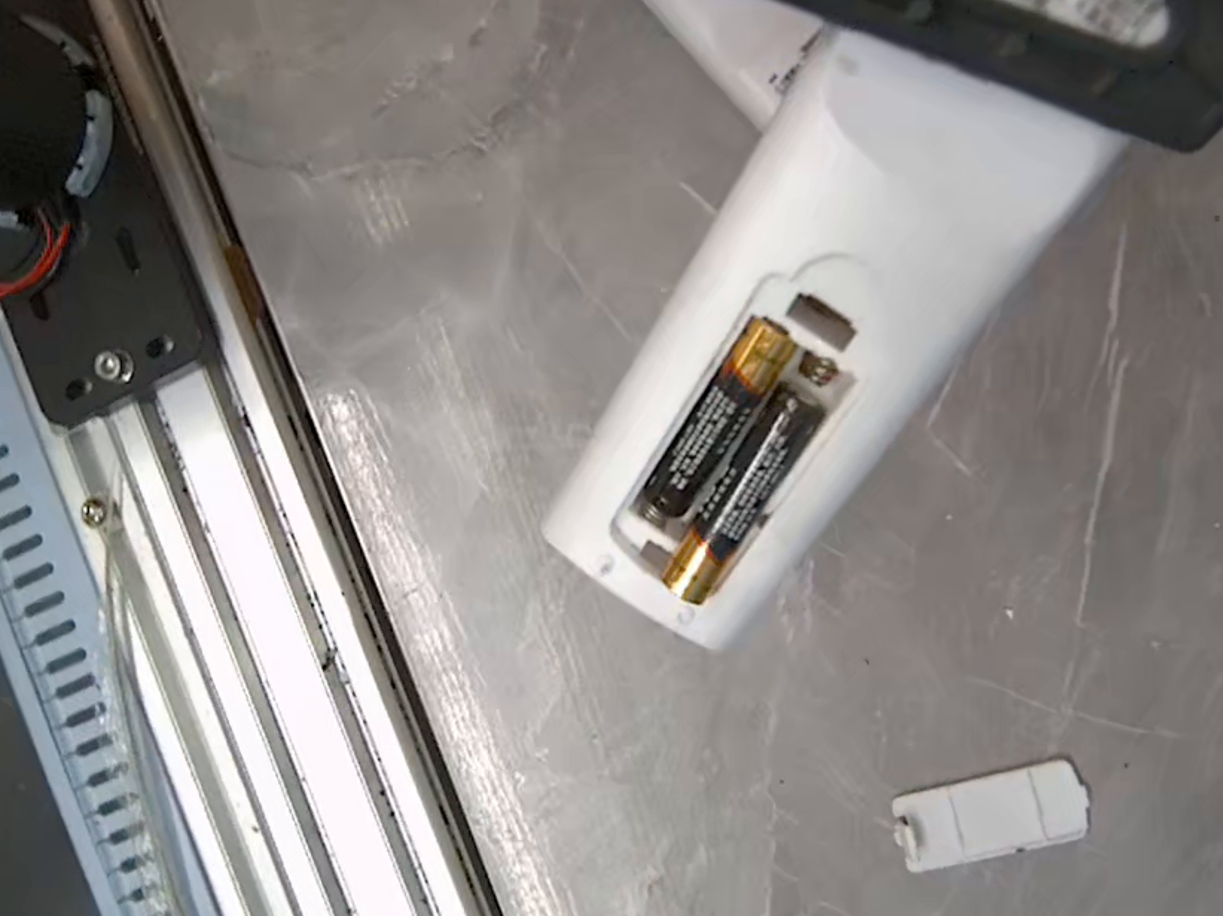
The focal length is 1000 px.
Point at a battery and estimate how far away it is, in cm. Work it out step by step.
Pixel: (725, 409)
Endpoints: (650, 519), (780, 325)
Span in the image = √((780 − 650)² + (519 − 325)²) = 234 px
Real span ≈ 4.4 cm
Depth = focal length × real span / span in the image = 1000 × 4.4 / 234 = 18.8 cm
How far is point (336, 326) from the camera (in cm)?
36.5
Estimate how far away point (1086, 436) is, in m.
0.332
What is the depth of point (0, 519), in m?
0.382
